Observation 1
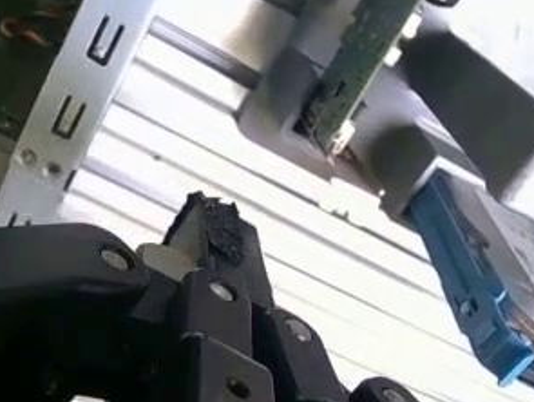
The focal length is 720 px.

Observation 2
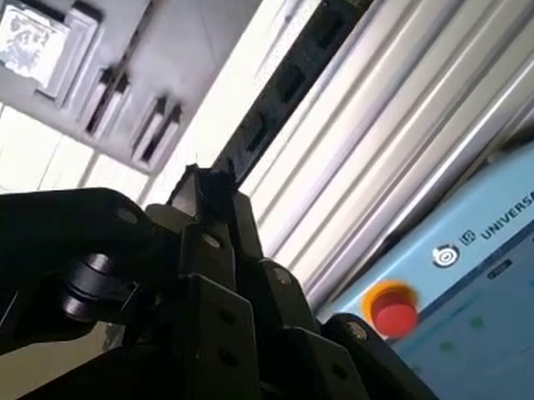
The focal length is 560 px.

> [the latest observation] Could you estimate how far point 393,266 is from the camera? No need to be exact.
The depth is 37 cm.
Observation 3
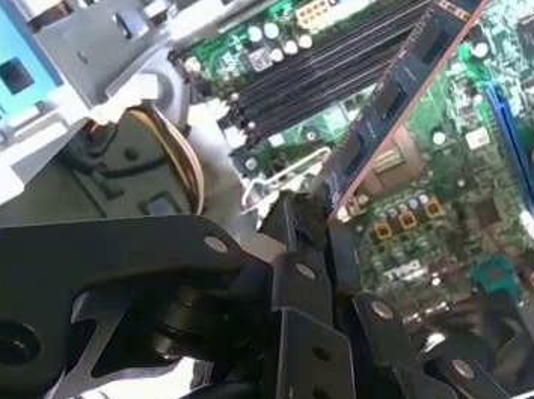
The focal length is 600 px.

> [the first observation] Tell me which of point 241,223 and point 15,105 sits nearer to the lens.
Point 241,223 is in front.
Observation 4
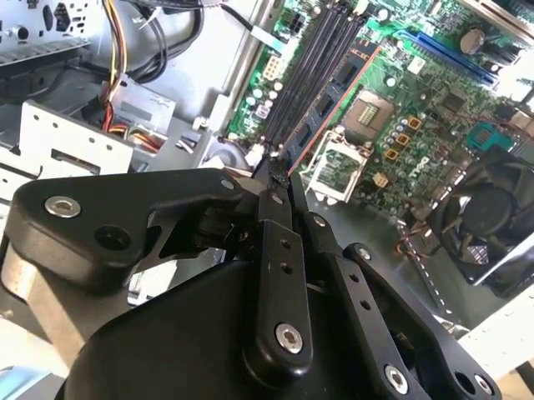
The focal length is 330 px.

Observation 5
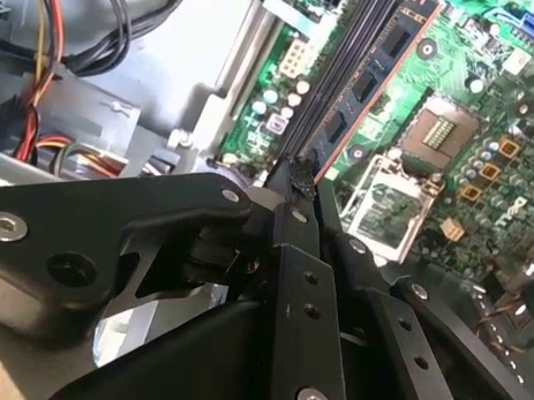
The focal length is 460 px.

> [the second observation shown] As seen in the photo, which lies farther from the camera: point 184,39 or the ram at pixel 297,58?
Looks like point 184,39.
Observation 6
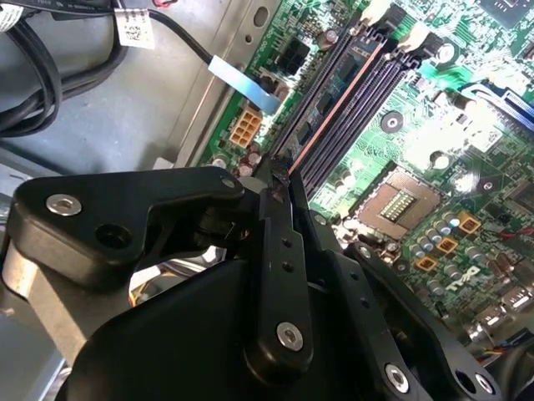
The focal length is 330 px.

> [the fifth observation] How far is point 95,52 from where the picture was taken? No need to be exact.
Point 95,52 sits about 27 cm away.
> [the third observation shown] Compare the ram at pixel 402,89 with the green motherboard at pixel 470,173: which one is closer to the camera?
The ram is closest.
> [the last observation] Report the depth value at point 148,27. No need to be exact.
The depth is 13 cm.
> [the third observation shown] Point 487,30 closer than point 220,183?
Yes.
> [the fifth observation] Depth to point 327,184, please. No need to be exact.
I'd say 15 cm.
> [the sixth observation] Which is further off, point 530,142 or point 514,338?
I'd go with point 514,338.
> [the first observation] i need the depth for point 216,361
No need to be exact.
Close to 9 cm.
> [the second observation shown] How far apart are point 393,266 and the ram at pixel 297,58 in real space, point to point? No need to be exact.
25 cm or so.
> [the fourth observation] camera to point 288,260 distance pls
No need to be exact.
The camera is 9 cm from point 288,260.
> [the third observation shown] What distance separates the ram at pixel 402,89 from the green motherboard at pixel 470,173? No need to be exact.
Close to 27 cm.
